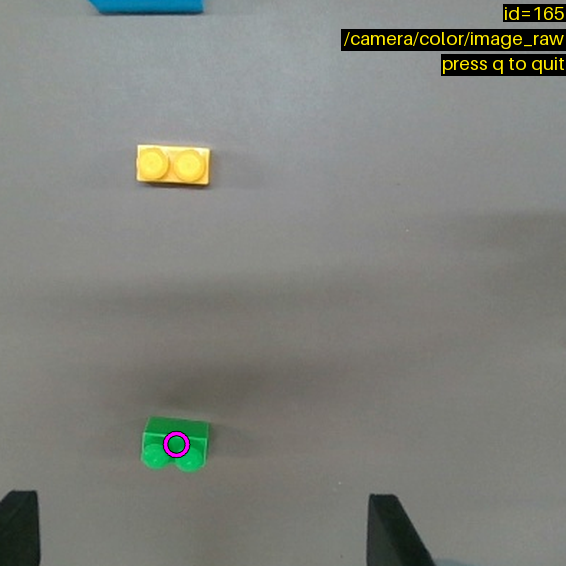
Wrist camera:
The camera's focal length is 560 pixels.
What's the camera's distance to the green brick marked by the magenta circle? 538 millimeters
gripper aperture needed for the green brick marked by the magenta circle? 62 millimeters
